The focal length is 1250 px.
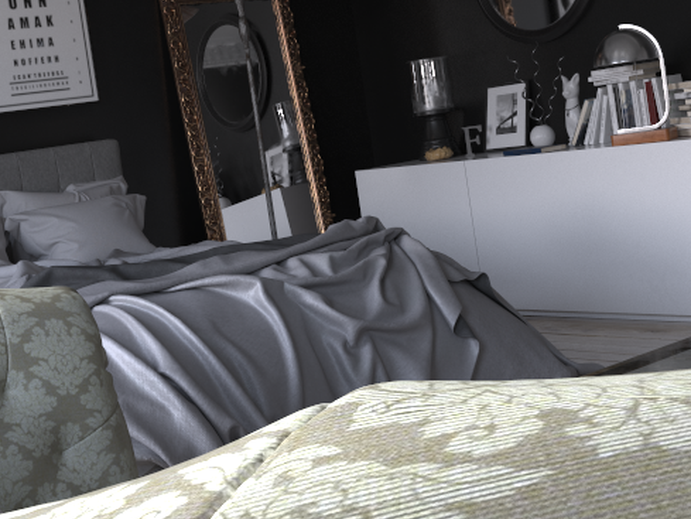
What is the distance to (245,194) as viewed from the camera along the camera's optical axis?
7738mm

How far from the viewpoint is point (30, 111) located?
687 centimetres

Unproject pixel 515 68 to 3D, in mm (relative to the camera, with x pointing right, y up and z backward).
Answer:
(1008, 1143, -7559)

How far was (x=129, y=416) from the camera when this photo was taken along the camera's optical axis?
4.05 metres

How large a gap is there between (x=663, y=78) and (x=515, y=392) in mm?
6102

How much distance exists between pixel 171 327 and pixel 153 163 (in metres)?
3.22

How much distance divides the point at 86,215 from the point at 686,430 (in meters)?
6.23

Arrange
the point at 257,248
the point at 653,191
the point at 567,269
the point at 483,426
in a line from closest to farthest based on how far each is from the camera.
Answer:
the point at 483,426 < the point at 257,248 < the point at 653,191 < the point at 567,269

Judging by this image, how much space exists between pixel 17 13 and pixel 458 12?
2721 mm

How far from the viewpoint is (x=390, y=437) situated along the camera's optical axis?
1.20 feet

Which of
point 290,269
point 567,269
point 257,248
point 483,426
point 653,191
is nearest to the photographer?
point 483,426

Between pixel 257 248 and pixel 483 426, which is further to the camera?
pixel 257 248

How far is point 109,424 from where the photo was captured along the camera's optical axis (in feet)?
8.50

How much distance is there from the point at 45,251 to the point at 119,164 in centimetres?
97

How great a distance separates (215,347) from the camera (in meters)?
4.41

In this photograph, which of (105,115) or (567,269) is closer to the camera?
(567,269)

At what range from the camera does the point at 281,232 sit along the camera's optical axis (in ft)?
25.9

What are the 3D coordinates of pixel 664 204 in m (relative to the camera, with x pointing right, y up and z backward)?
(1.52, 0.27, -6.18)

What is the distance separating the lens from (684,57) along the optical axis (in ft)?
22.0

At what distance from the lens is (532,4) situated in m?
7.33

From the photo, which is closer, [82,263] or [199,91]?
[82,263]

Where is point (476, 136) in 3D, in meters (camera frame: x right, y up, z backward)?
(0.78, 0.74, -7.60)

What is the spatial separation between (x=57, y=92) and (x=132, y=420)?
343cm
